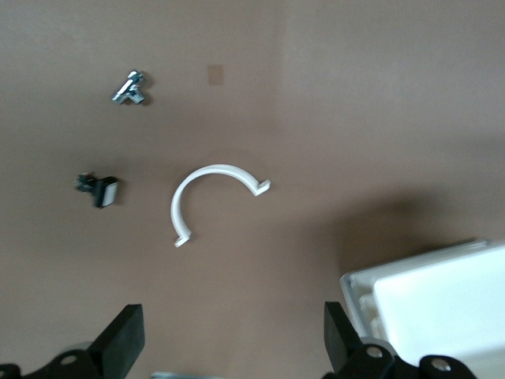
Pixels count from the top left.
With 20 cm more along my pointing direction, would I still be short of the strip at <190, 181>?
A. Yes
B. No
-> A.
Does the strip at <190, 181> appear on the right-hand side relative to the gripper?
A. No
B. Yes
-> A.
